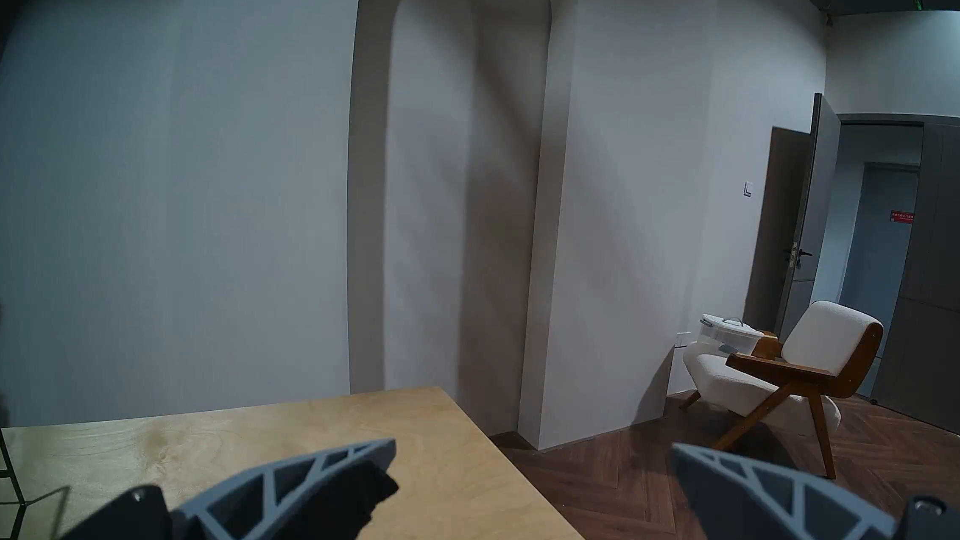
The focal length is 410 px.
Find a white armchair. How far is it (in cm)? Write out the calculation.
Location: (830, 347)
Edges: (684, 352), (851, 395)
Apparent size = sqrt((851 - 684)**2 + (395 - 352)**2) = 172 px
Actual size ~ 77.9 cm
Distance = focal length * actual size / apparent size = 410 * 77.9 / 172 = 185.7 cm
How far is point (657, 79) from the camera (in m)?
1.702
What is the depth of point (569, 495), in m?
1.587
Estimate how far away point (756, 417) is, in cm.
174.9
